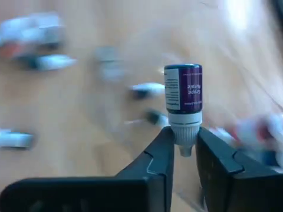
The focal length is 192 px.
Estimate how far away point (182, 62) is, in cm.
29.8
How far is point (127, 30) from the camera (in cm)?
27.7
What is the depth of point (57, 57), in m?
0.239
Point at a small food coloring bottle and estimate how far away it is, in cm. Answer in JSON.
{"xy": [183, 88], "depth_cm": 9.1}
